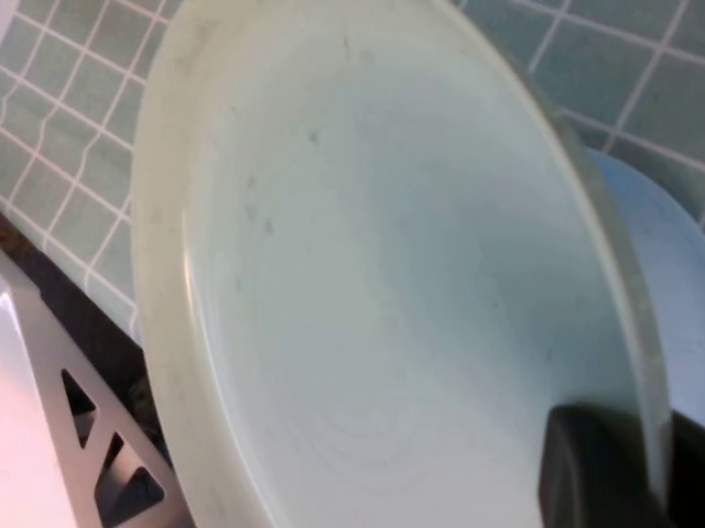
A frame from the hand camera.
[INFO] viewer distance to pixel (559, 32): 31.5 centimetres
[INFO] pixel (114, 422) vs the light blue plate at (661, 252) closest: the light blue plate at (661, 252)
[INFO] closer one (pixel (89, 37), pixel (602, 20)): pixel (602, 20)
[INFO] camera-to-pixel (642, 191) distance: 28.6 centimetres
[INFO] spatial distance the light blue plate at (661, 252) to pixel (602, 20): 11.1 centimetres
[INFO] pixel (66, 246) observed depth: 45.2 centimetres
